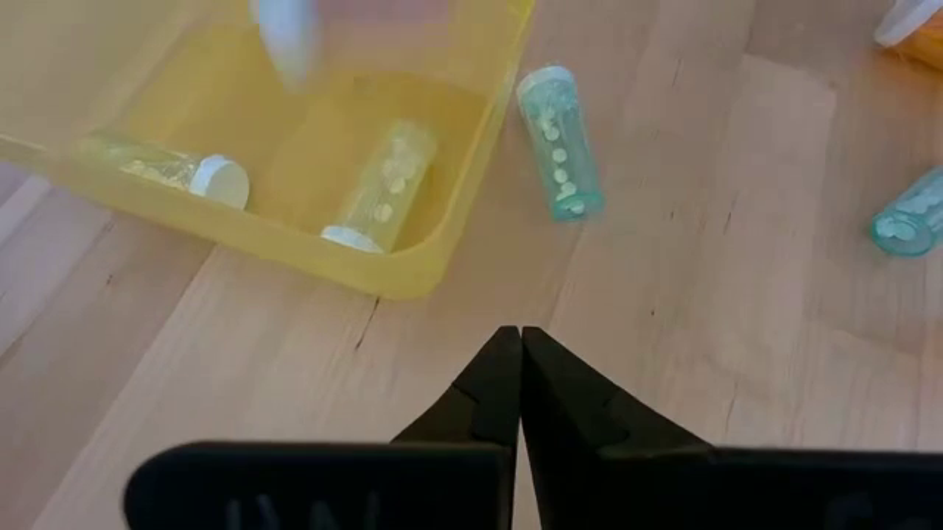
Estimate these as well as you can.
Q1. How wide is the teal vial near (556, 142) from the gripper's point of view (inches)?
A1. I'd put it at 0.9 in.

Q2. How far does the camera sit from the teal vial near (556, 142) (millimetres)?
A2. Around 213 mm.

